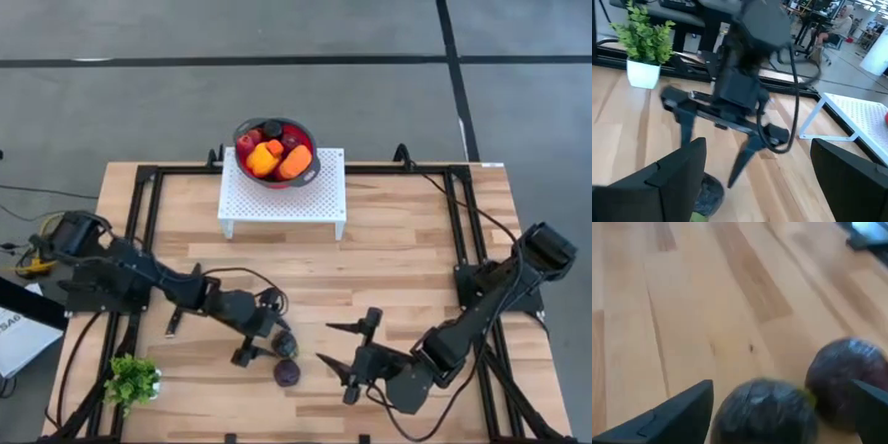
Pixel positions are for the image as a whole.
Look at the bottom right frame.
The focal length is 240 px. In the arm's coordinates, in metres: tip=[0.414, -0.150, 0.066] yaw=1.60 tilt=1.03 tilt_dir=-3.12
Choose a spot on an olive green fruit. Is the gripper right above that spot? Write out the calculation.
Olive green fruit: at (762, 427)
Where the gripper would land: (783, 403)
Offset right in the image ≈ -0.010 m
Offset up in the image ≈ -0.011 m
Image right, in the arm's axes = (cos(yaw), sin(yaw)) = (cos(1.60), sin(1.60)) = (-0.029, 1.000)
Image up, in the arm's axes = (-sin(yaw), cos(yaw)) = (-1.000, -0.029)
Move = offset right * image right + offset up * image up = -0.010 * (-0.029, 1.000) + (-0.011) * (-1.000, -0.029) = (0.011, -0.010) m
New position = tip + move = (0.414, -0.150) + (0.011, -0.010) = (0.425, -0.160) m
Distance to move = sqrt(0.011^2 + (-0.010)^2) = 0.015 m
Lined up (within 0.02 m)? 0.015 < 0.02, so yes
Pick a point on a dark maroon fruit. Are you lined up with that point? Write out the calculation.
Dark maroon fruit: at (838, 371)
Where the gripper would land: (783, 403)
Offset right in the image ≈ 0.037 m
Offset up in the image ≈ 0.028 m
Image right, in the arm's axes = (cos(yaw), sin(yaw)) = (cos(1.60), sin(1.60)) = (-0.029, 1.000)
Image up, in the arm's axes = (-sin(yaw), cos(yaw)) = (-1.000, -0.029)
Move = offset right * image right + offset up * image up = 0.037 * (-0.029, 1.000) + 0.028 * (-1.000, -0.029) = (-0.029, 0.036) m
New position = tip + move = (0.414, -0.150) + (-0.029, 0.036) = (0.385, -0.114) m
Distance to move = sqrt((-0.029)^2 + 0.036^2) = 0.046 m
Lined up (within 0.02 m)? 0.046 >= 0.02, so no
